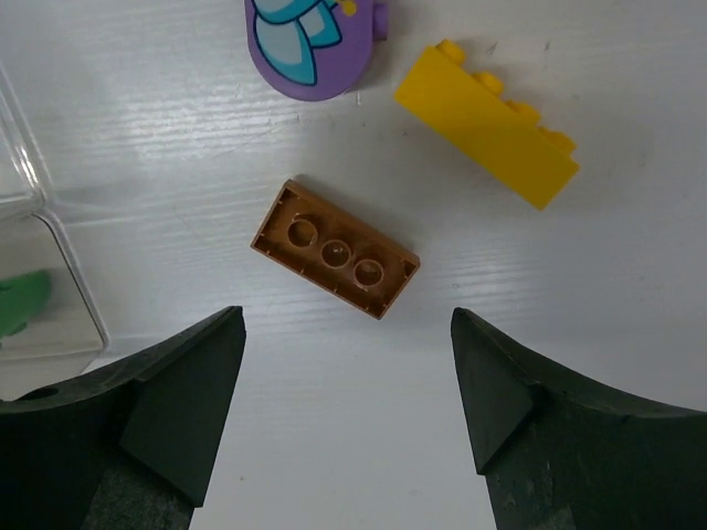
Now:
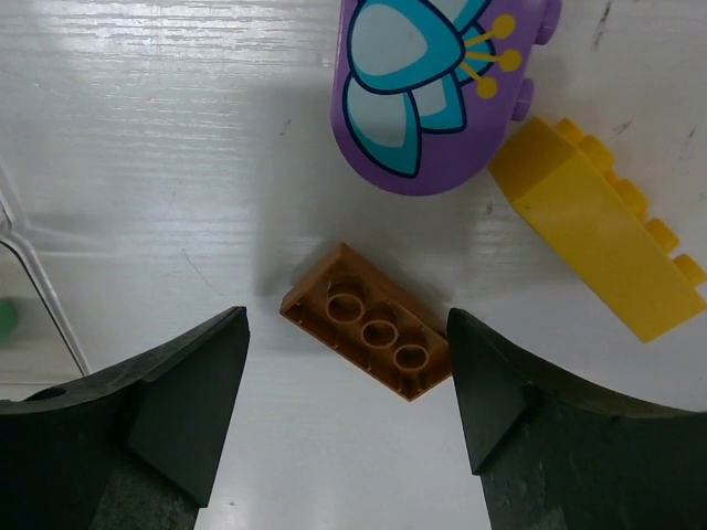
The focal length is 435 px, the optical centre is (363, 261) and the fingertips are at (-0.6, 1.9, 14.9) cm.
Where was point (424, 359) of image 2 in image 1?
[380, 273]
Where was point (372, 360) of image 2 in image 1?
[339, 284]
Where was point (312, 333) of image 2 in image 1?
[279, 261]
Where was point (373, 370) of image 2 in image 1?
[339, 291]
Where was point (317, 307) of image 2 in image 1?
[280, 237]
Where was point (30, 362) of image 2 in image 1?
[61, 333]
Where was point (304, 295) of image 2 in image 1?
[266, 225]
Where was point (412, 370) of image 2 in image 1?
[373, 286]
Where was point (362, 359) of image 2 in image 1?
[329, 283]
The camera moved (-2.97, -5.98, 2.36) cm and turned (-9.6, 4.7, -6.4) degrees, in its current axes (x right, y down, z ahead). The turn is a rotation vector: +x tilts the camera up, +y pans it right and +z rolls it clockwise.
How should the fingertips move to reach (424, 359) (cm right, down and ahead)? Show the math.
In image 1: (380, 273)
Lens distortion: small
With the camera's turn undone = (380, 273) rotated by (9.6, -4.7, 6.4) degrees = (347, 200)
Shift in y = 200 - 359 = -159 px
Pixels from centre = 200 - 261 = -61 px
Depth = (focal length × move down - pixels from centre × move ahead) / shift = (435 × (-5.98) - (-61) × 2.36) / (-159) = (-2601.3 - (-143.96)) / (-159) = -2457.34 / (-159) = 15.5 cm
Right of the camera = (x - centre x) × depth / focal length = (424 - 363) × 15.5 / 435 = 2.2 cm
Down from the camera = (y - centre y) × depth / focal length = (359 - 261) × 15.5 / 435 = 3.5 cm
Offset = (right, down, depth) - fingertips = (2.2, 3.5, 15.5) - (-0.6, 1.9, 14.9) = (2.8, 1.6, 0.6) cm
Between the fingers? maybe
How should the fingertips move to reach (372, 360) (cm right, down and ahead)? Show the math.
In image 1: (339, 284)
Lens distortion: small
With the camera's turn undone = (339, 284) rotated by (9.6, -4.7, 6.4) degrees = (304, 206)
Shift in y = 206 - 360 = -154 px
Pixels from centre = 206 - 261 = -55 px
Depth = (focal length × move down - pixels from centre × move ahead) / shift = (435 × (-5.98) - (-55) × 2.36) / (-154) = (-2601.3 - (-129.8)) / (-154) = -2471.5 / (-154) = 16.0 cm
Right of the camera = (x - centre x) × depth / focal length = (372 - 363) × 16.0 / 435 = 0.3 cm
Down from the camera = (y - centre y) × depth / focal length = (360 - 261) × 16.0 / 435 = 3.6 cm
Offset = (right, down, depth) - fingertips = (0.3, 3.6, 16.0) - (-0.6, 1.9, 14.9) = (0.9, 1.7, 1.1) cm
Between the fingers? no
